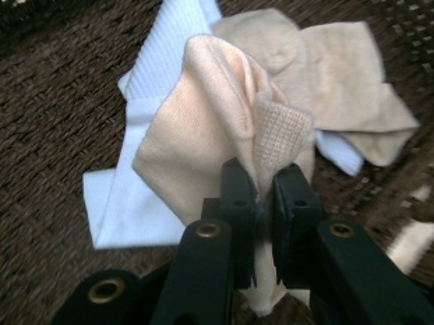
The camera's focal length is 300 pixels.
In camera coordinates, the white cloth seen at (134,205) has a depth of 0.19m.
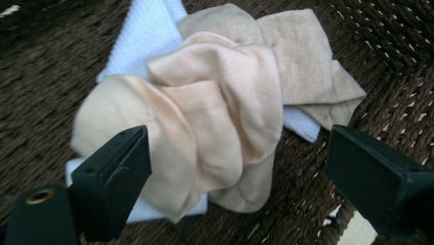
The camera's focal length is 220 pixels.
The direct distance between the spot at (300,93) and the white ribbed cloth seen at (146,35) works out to 0.13m.
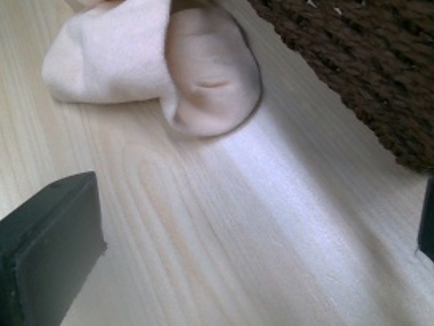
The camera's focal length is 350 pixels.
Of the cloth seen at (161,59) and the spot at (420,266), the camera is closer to the spot at (420,266).
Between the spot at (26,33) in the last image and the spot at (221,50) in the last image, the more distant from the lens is the spot at (26,33) in the last image.
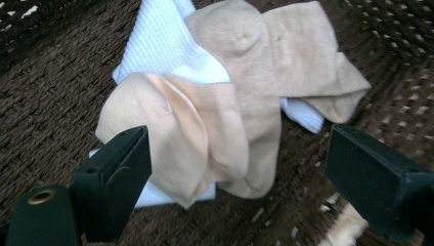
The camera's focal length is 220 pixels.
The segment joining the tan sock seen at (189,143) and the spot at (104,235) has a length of 0.08m.
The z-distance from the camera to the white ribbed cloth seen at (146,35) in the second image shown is 0.16m.
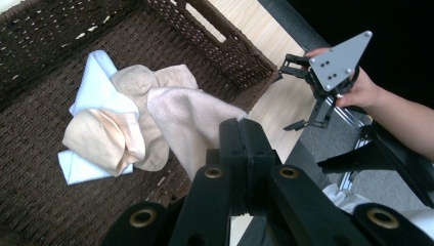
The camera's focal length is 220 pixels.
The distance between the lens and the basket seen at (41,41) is 0.28m.
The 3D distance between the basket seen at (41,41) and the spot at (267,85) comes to 0.30m.
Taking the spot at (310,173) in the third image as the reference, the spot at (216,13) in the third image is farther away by 0.05m.
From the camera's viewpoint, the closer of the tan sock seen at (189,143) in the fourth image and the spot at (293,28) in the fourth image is the tan sock seen at (189,143) in the fourth image.
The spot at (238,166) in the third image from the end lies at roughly 0.15m from the camera.
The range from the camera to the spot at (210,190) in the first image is 0.13m.
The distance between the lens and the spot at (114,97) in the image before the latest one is 0.14m.
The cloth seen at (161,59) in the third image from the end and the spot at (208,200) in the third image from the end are 0.06m apart.
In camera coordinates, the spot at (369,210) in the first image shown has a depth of 0.21m.
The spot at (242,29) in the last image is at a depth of 0.47m.
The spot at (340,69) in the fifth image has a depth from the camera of 0.32m.
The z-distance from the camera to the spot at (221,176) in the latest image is 0.07m.
